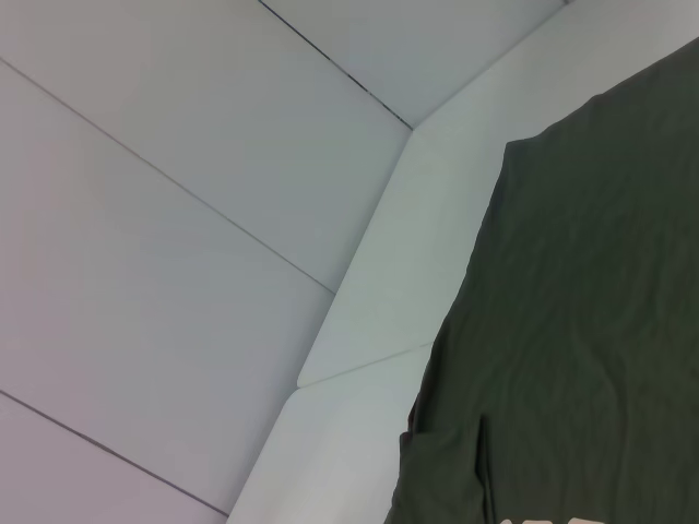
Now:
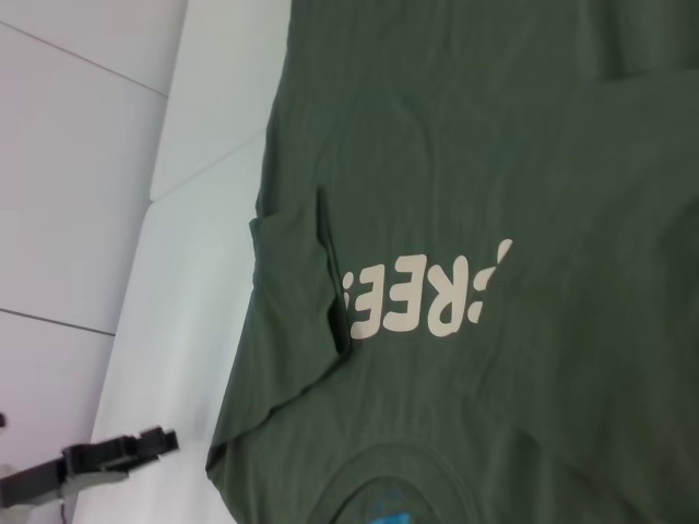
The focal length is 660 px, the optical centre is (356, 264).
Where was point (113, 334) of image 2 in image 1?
[227, 514]
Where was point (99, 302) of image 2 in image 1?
[223, 478]
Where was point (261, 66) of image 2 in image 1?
[435, 284]
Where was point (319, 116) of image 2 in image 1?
[492, 343]
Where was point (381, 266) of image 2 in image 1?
[548, 522]
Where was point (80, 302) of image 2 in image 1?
[206, 474]
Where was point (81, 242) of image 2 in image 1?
[224, 414]
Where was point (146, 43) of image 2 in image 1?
[328, 244]
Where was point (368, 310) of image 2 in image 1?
out of view
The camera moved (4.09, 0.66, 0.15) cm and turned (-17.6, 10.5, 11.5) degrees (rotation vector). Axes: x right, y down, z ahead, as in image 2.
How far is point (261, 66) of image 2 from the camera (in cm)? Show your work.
Match in image 1: (435, 284)
Lens distortion: small
Without the rotation = (435, 284) rotated by (17.6, -10.5, -11.5) degrees = (296, 73)
Parallax in x = 296 - 261 = 35 px
Pixels from centre = 296 - 356 = -60 px
Depth = (focal length · move right - pixels from centre · move ahead) / parallax = (660 · 4.09 - (-60) · 0.15) / 35 = (2699.4 - (-9)) / 35 = 2708.4 / 35 = 77.4 cm
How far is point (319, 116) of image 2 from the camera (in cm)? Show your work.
Match in image 1: (492, 343)
Lens distortion: small
Without the rotation = (492, 343) rotated by (17.6, -10.5, -11.5) degrees = (363, 123)
Parallax in x = 363 - 319 = 44 px
Pixels from centre = 363 - 356 = 7 px
Depth = (focal length · move right - pixels from centre · move ahead) / parallax = (660 · 4.09 - 7 · 0.15) / 44 = (2699.4 - 1.05) / 44 = 2698.35 / 44 = 61.3 cm
